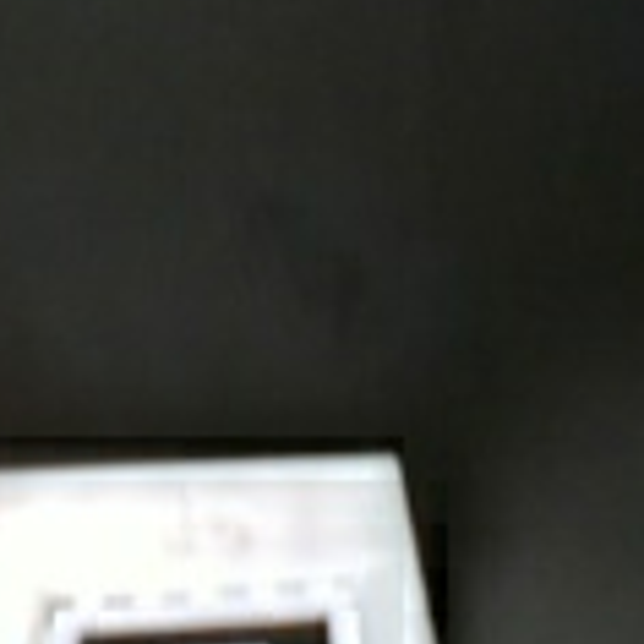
The actual distance between the spot at pixel x=62, y=84 and the spot at pixel x=57, y=613 is close to 1 inch.
The actual distance between the spot at pixel x=270, y=57 and the spot at pixel x=144, y=548 is close to 1 inch.
The actual distance between the spot at pixel x=532, y=630 and the spot at pixel x=144, y=166 is close to 2 inches.
The scene depth at the spot at pixel x=270, y=57 is 3 inches.
The distance from the camera to the spot at pixel x=144, y=166 is 3 inches.
In camera coordinates, the spot at pixel x=532, y=630 has a depth of 4 inches.
The distance between the camera and the spot at pixel x=57, y=613 comes out to 3 inches.
The spot at pixel x=264, y=330 is at a depth of 3 inches.
